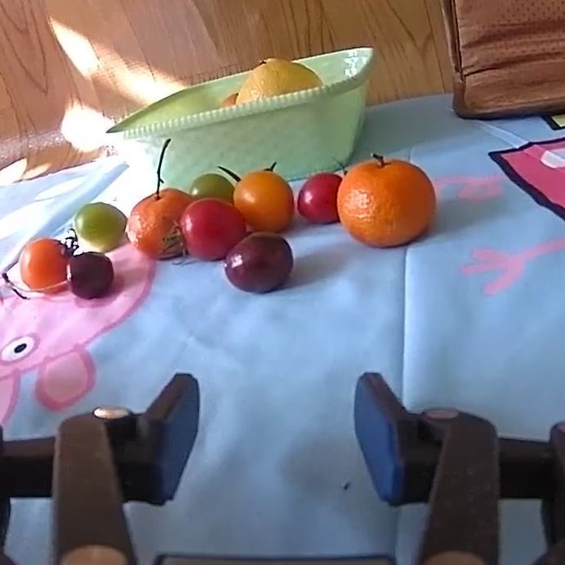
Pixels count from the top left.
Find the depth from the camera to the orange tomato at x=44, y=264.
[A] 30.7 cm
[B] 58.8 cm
[A] 30.7 cm
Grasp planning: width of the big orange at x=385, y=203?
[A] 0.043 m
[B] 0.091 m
[A] 0.043 m
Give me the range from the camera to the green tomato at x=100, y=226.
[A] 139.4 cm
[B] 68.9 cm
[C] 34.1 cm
[C] 34.1 cm
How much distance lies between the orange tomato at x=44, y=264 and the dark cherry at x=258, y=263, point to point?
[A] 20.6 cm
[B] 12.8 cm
[B] 12.8 cm
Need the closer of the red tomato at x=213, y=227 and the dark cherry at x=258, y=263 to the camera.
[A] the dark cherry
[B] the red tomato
[A] the dark cherry
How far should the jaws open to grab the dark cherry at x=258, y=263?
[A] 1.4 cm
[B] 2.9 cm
[B] 2.9 cm
